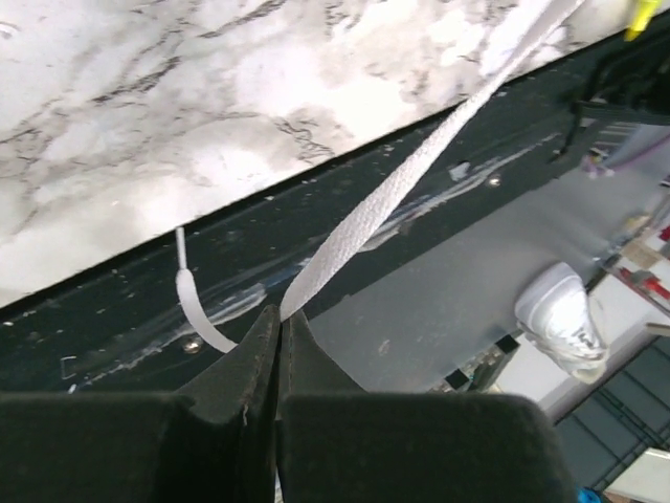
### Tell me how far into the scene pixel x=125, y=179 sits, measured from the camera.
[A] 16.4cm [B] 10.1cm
[A] 16.4cm

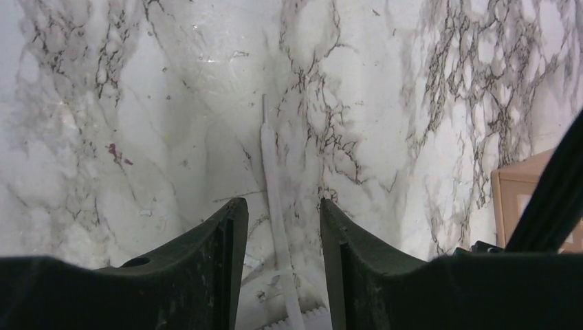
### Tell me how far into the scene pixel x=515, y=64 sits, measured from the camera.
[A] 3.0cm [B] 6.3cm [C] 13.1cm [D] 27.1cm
[D] 27.1cm

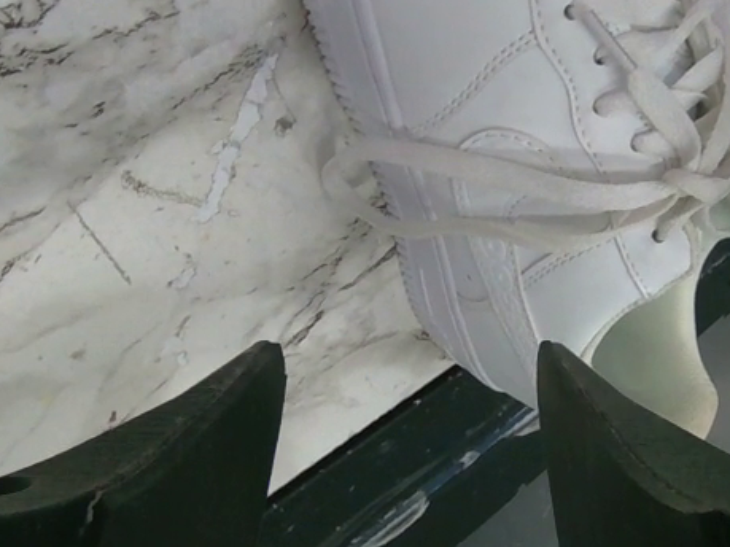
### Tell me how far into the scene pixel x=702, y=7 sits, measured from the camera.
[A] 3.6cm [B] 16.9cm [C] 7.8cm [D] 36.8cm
[B] 16.9cm

